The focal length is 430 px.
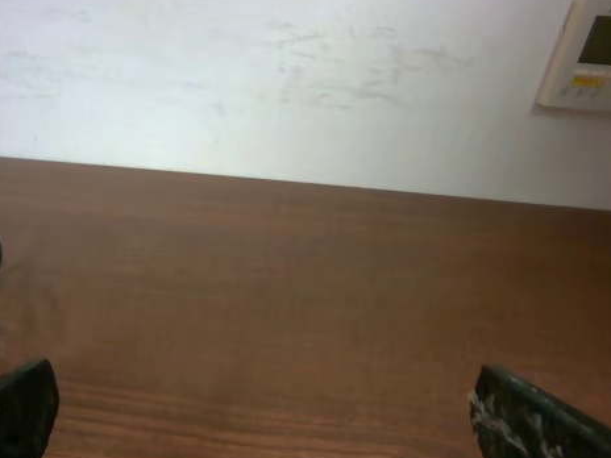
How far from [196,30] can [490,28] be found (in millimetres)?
364

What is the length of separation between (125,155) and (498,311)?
0.514 m

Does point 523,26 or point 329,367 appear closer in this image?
point 329,367

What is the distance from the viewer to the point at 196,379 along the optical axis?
0.984ft

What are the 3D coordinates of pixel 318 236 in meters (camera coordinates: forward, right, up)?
(0.501, 0.013, -0.008)

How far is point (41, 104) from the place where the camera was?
561 mm

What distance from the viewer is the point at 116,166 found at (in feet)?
1.989

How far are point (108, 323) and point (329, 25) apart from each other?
0.429 meters

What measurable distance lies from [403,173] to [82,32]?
1.552 feet

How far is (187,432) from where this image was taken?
0.264m

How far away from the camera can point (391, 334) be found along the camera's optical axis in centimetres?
36.9

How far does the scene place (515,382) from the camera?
8.5 cm

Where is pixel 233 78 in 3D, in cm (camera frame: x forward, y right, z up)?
(55.8, -9.6, 19.9)

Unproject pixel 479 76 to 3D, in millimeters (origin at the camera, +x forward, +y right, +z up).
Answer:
(571, 224, 197)

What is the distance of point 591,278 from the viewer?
0.494 m

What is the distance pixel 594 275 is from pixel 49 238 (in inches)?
23.36

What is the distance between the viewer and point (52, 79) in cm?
54.6

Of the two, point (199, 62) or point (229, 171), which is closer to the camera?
point (199, 62)

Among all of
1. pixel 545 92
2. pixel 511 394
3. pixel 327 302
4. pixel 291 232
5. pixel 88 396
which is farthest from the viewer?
pixel 545 92

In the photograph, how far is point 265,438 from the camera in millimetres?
267

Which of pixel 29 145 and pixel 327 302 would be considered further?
pixel 29 145

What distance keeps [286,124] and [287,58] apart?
0.282 ft

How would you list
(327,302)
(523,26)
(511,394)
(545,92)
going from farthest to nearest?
(545,92), (523,26), (327,302), (511,394)
